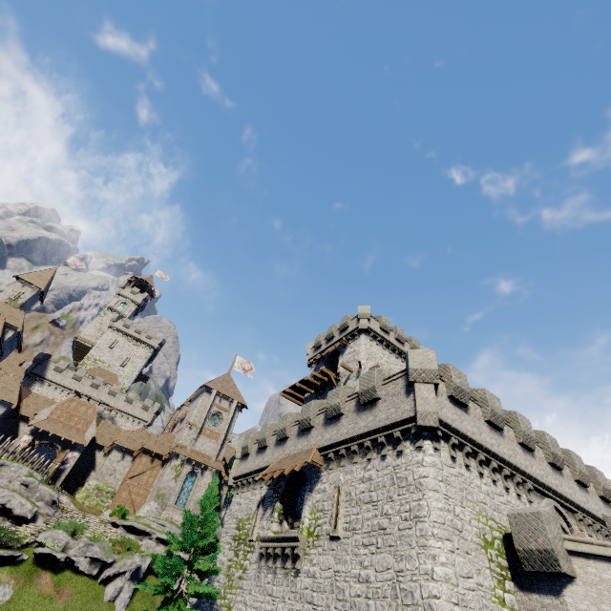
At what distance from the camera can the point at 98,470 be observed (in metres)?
38.2

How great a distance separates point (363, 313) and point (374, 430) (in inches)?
774

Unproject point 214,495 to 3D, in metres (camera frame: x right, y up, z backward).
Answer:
(-6.09, -12.65, -20.39)

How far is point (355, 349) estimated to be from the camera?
32.6 metres

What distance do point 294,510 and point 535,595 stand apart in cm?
1243

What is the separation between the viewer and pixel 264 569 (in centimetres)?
1736

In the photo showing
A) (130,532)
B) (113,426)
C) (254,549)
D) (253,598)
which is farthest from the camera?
(113,426)

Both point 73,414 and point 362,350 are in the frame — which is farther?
point 73,414

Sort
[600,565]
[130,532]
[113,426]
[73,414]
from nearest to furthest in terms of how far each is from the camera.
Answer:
[600,565] < [130,532] < [73,414] < [113,426]

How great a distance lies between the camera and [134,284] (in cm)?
7819

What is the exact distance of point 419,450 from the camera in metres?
13.4

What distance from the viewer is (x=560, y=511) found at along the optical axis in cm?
1656

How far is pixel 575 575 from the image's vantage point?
10.9 metres

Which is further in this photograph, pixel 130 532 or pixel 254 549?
pixel 130 532

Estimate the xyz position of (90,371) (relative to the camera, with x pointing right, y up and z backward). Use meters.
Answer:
(-40.06, -12.35, -56.84)

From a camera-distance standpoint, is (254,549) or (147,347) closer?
(254,549)

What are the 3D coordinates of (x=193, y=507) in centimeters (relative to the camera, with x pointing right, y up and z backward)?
(-1267, -2280, -3450)

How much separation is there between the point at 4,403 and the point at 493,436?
47500 mm

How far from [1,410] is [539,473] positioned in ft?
163

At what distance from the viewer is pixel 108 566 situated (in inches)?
912

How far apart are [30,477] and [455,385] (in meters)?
35.8

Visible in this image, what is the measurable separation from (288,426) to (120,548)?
65.7 ft

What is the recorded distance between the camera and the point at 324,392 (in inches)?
1298
